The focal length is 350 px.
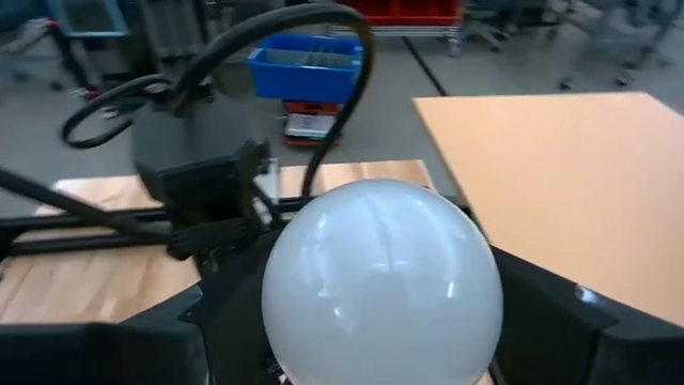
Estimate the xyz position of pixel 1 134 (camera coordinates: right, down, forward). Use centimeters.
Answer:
(-210.8, -37.2, 211.7)

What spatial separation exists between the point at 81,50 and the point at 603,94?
2.651 m

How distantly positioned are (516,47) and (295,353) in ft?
13.283

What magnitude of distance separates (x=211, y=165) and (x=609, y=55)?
14.029 feet

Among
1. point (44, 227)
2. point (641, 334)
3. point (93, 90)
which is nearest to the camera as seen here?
point (641, 334)

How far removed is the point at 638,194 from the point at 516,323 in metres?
0.836

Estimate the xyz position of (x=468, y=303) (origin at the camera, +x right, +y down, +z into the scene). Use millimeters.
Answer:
(27, 23, 75)

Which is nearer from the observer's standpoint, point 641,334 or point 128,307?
point 641,334

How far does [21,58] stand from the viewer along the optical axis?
2648 millimetres

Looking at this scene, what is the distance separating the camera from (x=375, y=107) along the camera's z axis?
8.281 ft

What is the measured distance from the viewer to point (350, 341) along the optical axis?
72 mm

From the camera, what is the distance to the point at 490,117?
0.891m

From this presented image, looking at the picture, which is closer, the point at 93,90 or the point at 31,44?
the point at 93,90

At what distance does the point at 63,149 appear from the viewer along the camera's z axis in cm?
203.8

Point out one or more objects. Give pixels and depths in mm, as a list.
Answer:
- lightbulb (381,280): 74 mm

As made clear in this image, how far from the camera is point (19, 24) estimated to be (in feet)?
7.526

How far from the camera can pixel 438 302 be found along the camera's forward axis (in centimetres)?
7.3

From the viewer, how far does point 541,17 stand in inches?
137.66
